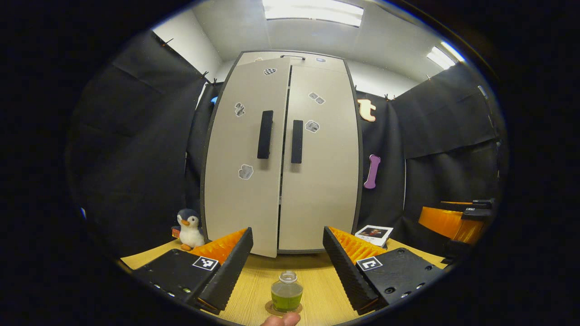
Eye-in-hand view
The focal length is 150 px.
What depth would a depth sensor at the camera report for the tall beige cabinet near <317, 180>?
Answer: 423mm
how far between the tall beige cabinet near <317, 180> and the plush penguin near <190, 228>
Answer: 602mm
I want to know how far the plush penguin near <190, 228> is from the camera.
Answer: 478mm
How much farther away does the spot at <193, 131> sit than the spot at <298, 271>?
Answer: 597mm
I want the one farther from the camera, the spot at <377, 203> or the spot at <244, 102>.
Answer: The spot at <377, 203>
